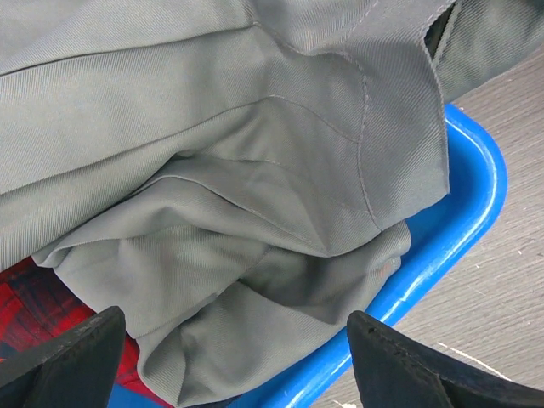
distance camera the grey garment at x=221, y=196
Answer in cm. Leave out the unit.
24.8
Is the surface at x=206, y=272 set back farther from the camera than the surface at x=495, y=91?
No
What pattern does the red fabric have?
A dark plaid check
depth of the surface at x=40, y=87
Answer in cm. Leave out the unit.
20.2
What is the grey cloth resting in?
A blue plastic bin
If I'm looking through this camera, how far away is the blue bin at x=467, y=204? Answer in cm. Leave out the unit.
23.9
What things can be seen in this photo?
A grey garment, some red and dark checked fabric, a blue bin, a greyish surface and two black gripper fingers.
